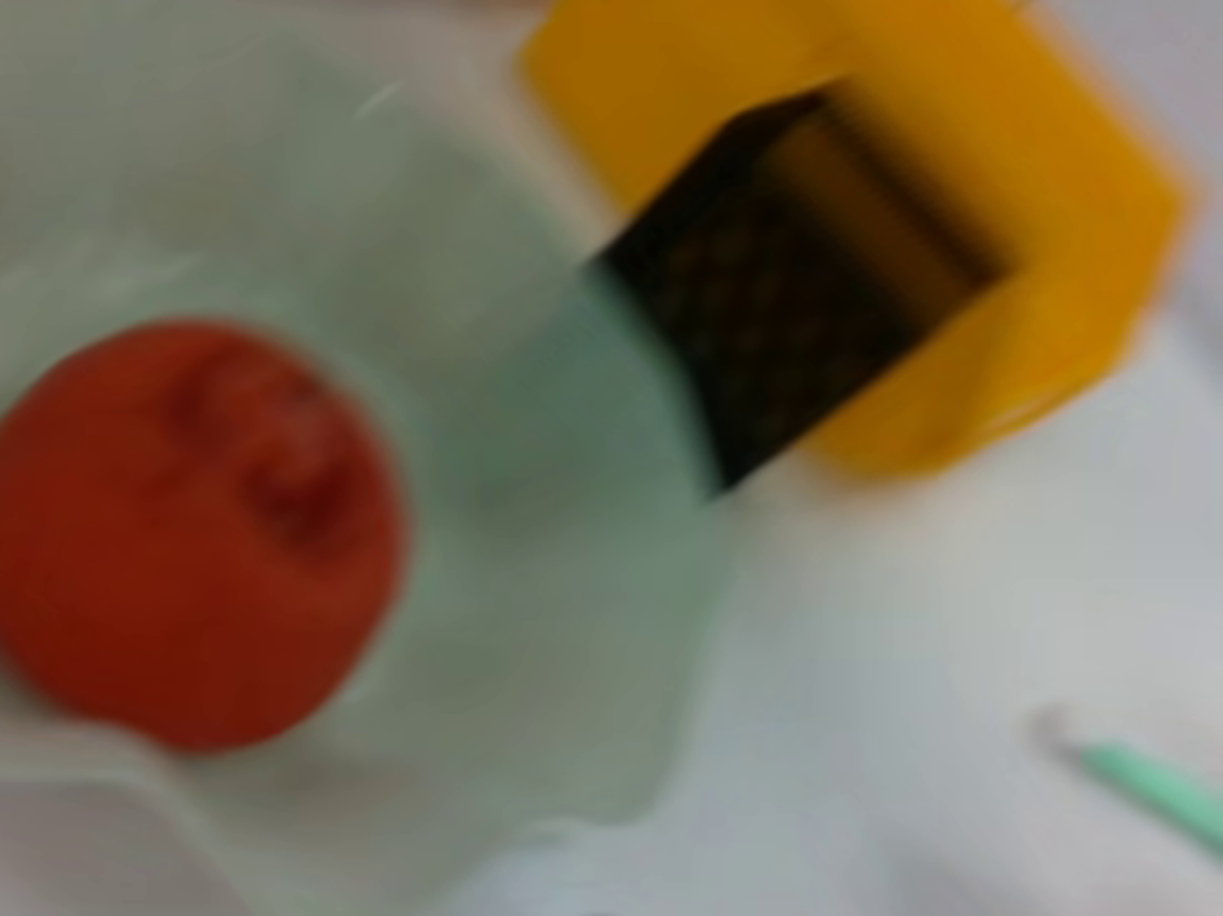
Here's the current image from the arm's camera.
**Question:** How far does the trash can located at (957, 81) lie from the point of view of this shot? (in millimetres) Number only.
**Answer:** 519

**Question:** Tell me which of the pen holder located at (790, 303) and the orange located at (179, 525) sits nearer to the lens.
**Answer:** orange

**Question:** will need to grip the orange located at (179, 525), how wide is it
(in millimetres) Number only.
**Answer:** 82

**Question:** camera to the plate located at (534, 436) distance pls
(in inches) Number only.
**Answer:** 13.7

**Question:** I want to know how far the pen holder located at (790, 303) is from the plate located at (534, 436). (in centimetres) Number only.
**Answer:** 7.6

